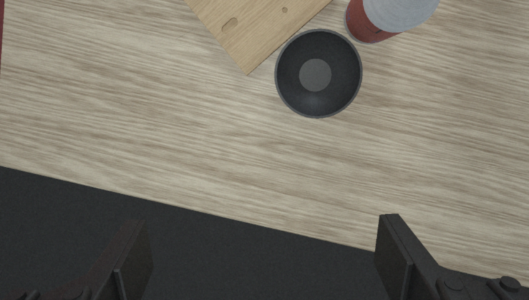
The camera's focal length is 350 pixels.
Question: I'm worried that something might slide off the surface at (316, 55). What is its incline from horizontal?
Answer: 35°

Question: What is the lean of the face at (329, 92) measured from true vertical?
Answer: 51°

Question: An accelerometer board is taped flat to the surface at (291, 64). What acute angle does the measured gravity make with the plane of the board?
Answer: 45°

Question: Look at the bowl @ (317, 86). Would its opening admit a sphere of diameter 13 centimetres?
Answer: No

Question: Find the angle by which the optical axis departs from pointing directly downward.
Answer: 12°

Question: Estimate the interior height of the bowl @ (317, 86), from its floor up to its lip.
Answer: 4 centimetres

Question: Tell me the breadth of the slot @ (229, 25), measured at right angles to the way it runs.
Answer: 1 centimetre

